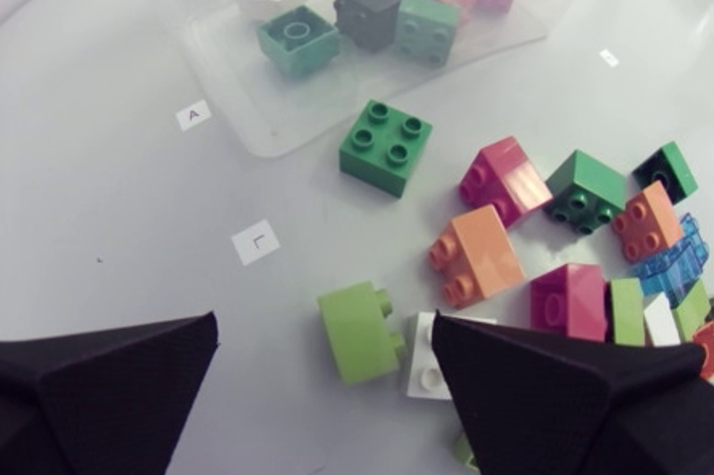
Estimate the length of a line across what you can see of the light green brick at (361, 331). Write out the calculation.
Actual size ≈ 2.0 cm
Edges: (329, 342), (387, 323)
Size in the image = √((387 − 329)² + (342 − 323)²) = 61 px
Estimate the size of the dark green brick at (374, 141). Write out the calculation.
Actual size ≈ 3.1 cm
Edges: (350, 130), (416, 162)
Size in the image = √((416 − 350)² + (162 − 130)²) = 73 px
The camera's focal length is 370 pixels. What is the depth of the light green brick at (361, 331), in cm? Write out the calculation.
Distance from the camera = focal length × actual size / size in the image = 370 × 2.0 / 61 = 12.1 cm
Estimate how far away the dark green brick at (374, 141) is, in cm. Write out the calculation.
Distance from the camera = focal length × actual size / size in the image = 370 × 3.1 / 73 = 15.7 cm
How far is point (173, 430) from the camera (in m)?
0.073
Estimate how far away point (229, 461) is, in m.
0.128
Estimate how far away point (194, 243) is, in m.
0.161
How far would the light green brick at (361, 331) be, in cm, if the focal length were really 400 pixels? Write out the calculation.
Distance from the camera = focal length × actual size / size in the image = 400 × 2.0 / 61 = 13.1 cm
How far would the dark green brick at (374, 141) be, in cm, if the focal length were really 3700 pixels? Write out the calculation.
Distance from the camera = focal length × actual size / size in the image = 3700 × 3.1 / 73 = 157.1 cm
